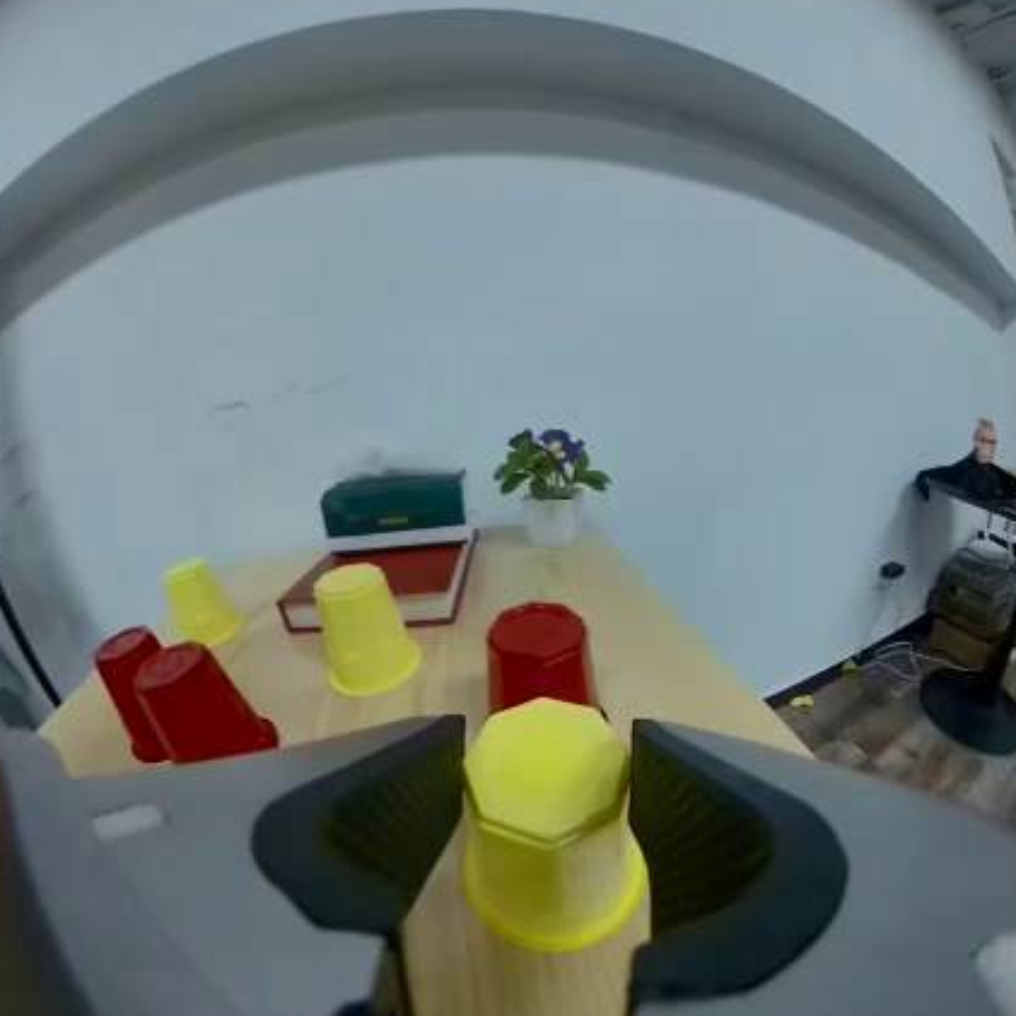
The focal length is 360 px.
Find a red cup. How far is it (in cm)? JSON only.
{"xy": [539, 650], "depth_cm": 15.6}
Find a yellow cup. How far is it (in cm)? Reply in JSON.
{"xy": [549, 831], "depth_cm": 8.4}
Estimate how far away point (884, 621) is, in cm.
103.2
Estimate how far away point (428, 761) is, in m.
0.09
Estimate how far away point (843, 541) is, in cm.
82.5
